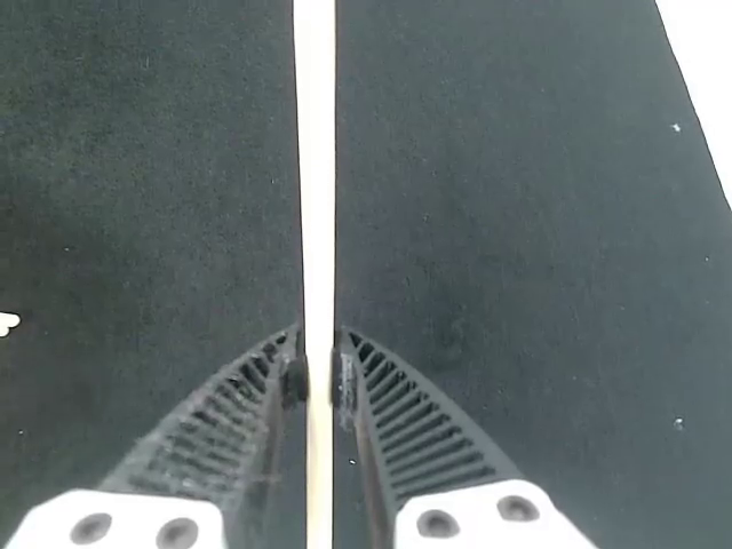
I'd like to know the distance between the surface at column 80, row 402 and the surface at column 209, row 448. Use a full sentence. The vector from the surface at column 80, row 402 to the surface at column 209, row 448 has a length of 185 millimeters.
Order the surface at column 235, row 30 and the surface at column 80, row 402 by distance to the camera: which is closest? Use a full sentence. Of the surface at column 235, row 30 and the surface at column 80, row 402, the one in front from the camera's view is the surface at column 80, row 402.
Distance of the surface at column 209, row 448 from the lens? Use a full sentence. In camera coordinates, the surface at column 209, row 448 has a depth of 91 millimeters.
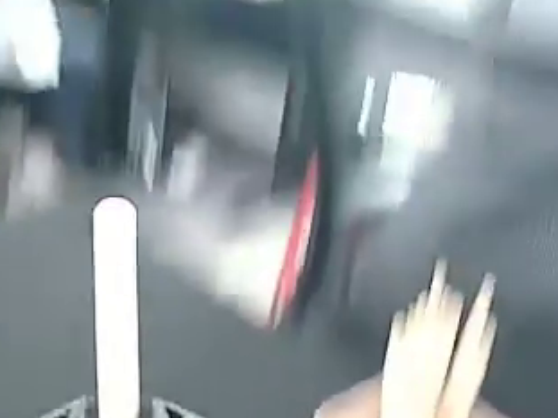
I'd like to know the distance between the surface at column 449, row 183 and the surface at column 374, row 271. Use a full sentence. The vector from the surface at column 449, row 183 to the surface at column 374, row 271 has a length of 133 millimeters.
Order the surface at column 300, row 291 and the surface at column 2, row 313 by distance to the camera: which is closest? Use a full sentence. Of the surface at column 300, row 291 and the surface at column 2, row 313, the one in front from the camera's view is the surface at column 2, row 313.
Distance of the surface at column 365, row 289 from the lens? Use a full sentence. In camera coordinates, the surface at column 365, row 289 has a depth of 850 millimeters.
